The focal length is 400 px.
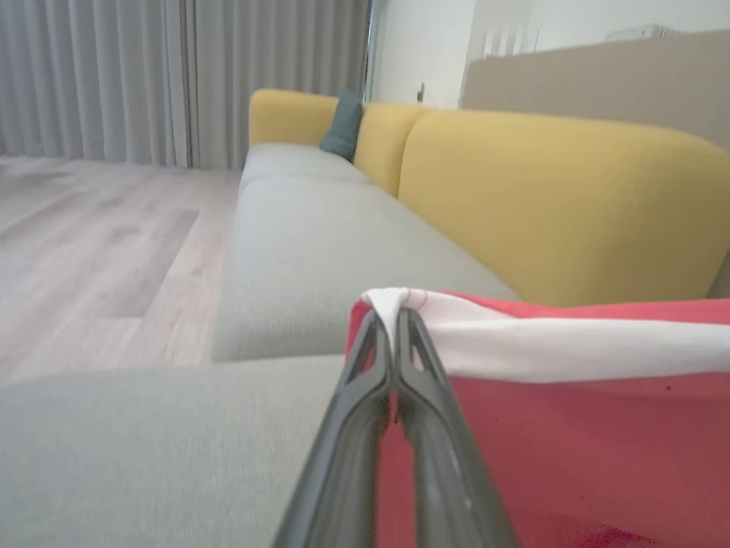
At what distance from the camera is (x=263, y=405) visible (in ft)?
1.225

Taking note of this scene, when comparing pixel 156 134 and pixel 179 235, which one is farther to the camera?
pixel 156 134

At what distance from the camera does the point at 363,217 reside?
1.075m

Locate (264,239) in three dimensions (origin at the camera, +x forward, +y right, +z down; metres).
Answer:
(0.869, -0.215, -0.075)

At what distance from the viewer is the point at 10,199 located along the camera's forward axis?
2.117 m

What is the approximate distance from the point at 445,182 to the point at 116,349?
1.025 m

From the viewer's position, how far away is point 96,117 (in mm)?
3191

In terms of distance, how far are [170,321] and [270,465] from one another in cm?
100.4

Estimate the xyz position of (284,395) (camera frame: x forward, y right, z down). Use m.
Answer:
(0.389, -0.079, 0.119)

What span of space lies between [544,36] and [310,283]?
1.657 meters

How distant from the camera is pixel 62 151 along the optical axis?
3226 millimetres

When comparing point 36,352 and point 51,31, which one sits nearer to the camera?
point 36,352

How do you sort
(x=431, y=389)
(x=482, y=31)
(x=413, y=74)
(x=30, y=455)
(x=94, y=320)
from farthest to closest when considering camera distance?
(x=413, y=74), (x=482, y=31), (x=94, y=320), (x=30, y=455), (x=431, y=389)

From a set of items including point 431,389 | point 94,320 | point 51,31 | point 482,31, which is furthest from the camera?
point 51,31

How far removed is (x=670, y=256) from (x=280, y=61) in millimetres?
3430

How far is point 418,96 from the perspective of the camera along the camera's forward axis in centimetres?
231.2

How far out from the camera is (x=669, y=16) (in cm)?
109.3

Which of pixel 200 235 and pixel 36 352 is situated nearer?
pixel 36 352

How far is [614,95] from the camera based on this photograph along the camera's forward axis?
0.972 meters

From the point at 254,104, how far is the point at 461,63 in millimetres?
1441

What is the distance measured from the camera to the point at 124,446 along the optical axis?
31.9 centimetres

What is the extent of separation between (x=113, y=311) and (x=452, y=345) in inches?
52.96

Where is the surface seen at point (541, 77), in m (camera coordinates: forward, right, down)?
(1.266, 0.577, -0.645)
